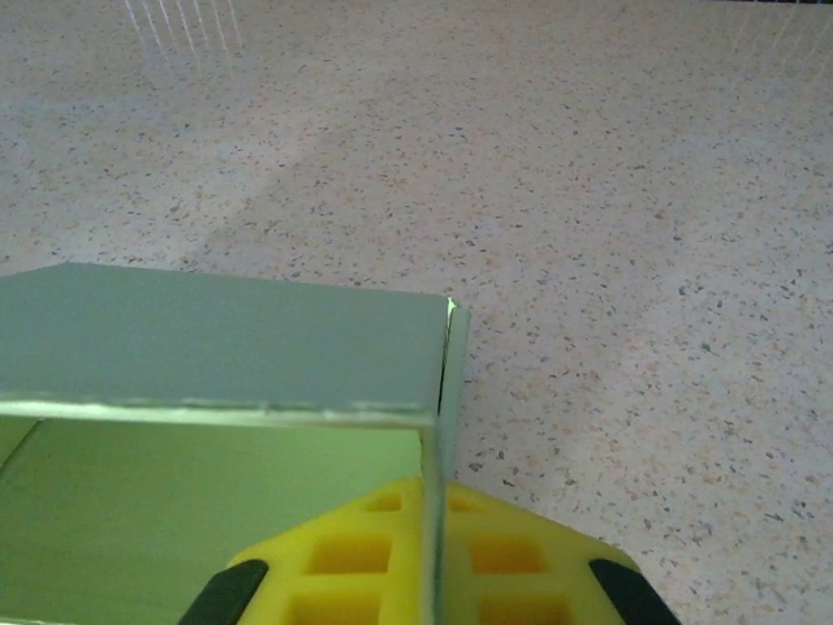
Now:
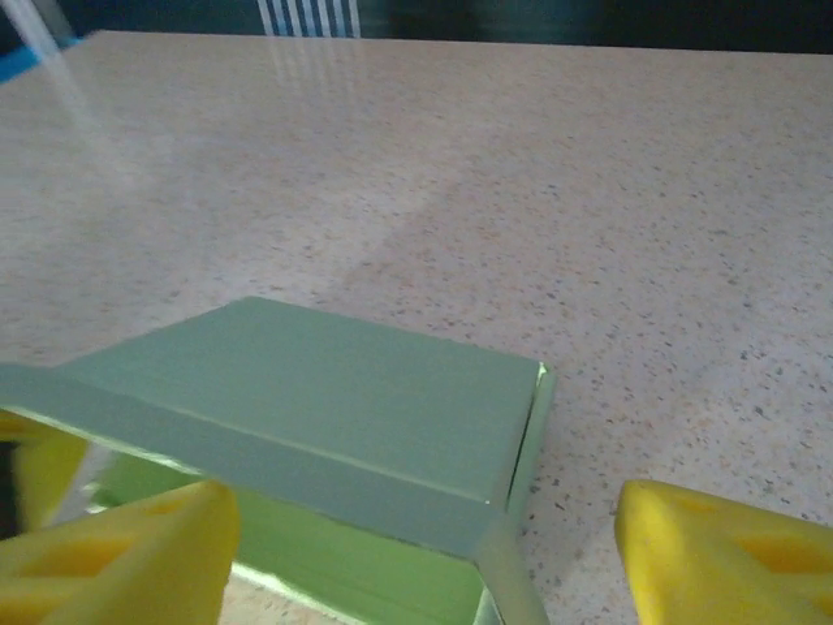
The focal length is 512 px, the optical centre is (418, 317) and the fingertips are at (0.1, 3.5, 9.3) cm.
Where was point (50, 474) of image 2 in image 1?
out of view
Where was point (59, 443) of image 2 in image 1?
out of view
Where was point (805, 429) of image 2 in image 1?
[753, 361]
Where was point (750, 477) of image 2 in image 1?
[709, 420]
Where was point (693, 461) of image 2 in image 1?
[647, 411]
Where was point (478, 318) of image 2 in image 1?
[389, 274]
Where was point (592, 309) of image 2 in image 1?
[518, 254]
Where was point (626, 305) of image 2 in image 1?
[554, 247]
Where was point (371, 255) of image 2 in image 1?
[255, 213]
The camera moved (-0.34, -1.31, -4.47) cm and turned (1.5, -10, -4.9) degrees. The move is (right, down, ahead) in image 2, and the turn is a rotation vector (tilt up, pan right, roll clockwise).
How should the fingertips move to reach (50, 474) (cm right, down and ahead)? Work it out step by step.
Same point in image 1: out of view, so can't triangulate
Estimated depth ≈ 14.8 cm
Right of the camera ≈ -10.8 cm
Down from the camera ≈ 4.6 cm
Offset = (right, down, depth) - fingertips = (-10.8, 4.6, 14.8) - (0.1, 3.5, 9.3) = (-10.9, 1.1, 5.5) cm
Between the fingers? no
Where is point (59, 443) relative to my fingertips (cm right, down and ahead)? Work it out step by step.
Same point in image 1: out of view, so can't triangulate
Estimated depth ≈ 15.2 cm
Right of the camera ≈ -10.8 cm
Down from the camera ≈ 3.8 cm
Offset = (right, down, depth) - fingertips = (-10.8, 3.8, 15.2) - (0.1, 3.5, 9.3) = (-10.9, 0.3, 5.9) cm
Between the fingers? no
